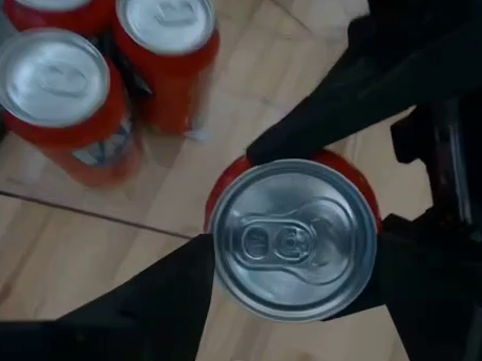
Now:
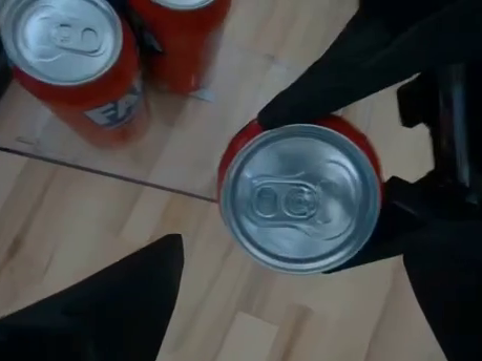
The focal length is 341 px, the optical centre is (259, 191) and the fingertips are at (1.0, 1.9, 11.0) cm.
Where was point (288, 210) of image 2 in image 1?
[279, 252]
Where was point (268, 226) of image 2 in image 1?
[258, 269]
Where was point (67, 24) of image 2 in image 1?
[56, 69]
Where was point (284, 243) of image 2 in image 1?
[276, 289]
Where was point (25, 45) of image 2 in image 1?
[14, 90]
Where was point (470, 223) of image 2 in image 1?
[476, 264]
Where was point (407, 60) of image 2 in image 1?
[401, 93]
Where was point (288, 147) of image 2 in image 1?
[278, 183]
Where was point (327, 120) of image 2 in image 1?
[319, 155]
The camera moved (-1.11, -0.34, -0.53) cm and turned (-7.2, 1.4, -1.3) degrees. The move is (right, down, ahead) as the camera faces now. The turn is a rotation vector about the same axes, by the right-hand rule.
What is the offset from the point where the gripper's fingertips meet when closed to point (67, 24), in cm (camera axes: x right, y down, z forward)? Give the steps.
Same point in image 1: (56, 69)
Lens distortion: small
With the camera's turn undone = (56, 69) rotated by (7.2, -1.4, 1.3) degrees = (36, 11)
Parallax in x = 36 - 67 = -31 px
Pixels from centre = 36 - 259 = -223 px
Depth = (focal length · move right - pixels from centre · move ahead) / parallax = (341 · (-1.11) - (-223) · (-0.53)) / (-31) = (-378.51 - 118.19) / (-31) = -496.7 / (-31) = 16.0 cm
Right of the camera = (x - centre x) · depth / focal length = (67 - 259) · 16.0 / 341 = -9.0 cm
Down from the camera = (y - centre y) · depth / focal length = (24 - 191) · 16.0 / 341 = -7.8 cm
From the fingertips = (right, down, depth) - fingertips = (-9.0, -7.8, 16.0) - (1.0, 1.9, 11.0) = (-10.0, -9.7, 5.0) cm
Between the fingers? no
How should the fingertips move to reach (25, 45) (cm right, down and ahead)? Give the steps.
Same point in image 1: (14, 90)
Lens distortion: small
With the camera's turn undone = (14, 90) rotated by (7.2, -1.4, 1.3) degrees = (-8, 33)
Parallax in x = -8 - 25 = -33 px
Pixels from centre = -8 - 259 = -267 px
Depth = (focal length · move right - pixels from centre · move ahead) / parallax = (341 · (-1.11) - (-267) · (-0.53)) / (-33) = (-378.51 - 141.51) / (-33) = -520.02 / (-33) = 15.8 cm
Right of the camera ≈ -11.0 cm
Down from the camera ≈ -6.8 cm
From the fingertips = (right, down, depth) - fingertips = (-11.0, -6.8, 15.8) - (1.0, 1.9, 11.0) = (-12.0, -8.7, 4.8) cm
Between the fingers? no
